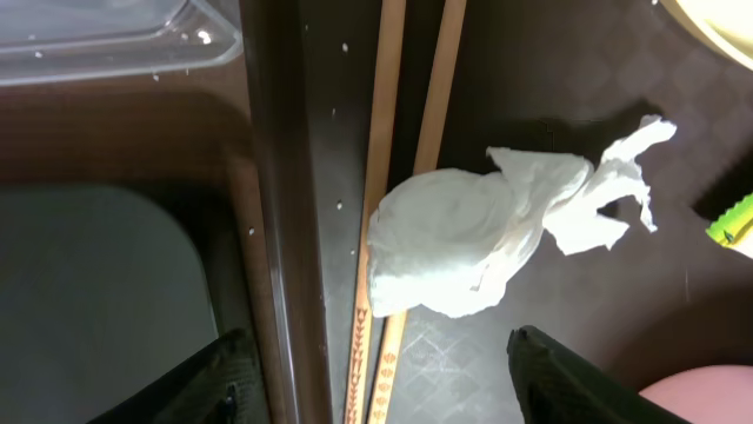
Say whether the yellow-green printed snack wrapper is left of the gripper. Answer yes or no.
No.
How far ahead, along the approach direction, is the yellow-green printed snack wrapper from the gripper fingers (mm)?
About 42mm.
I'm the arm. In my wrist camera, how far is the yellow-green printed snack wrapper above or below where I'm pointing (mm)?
Up: 9mm.
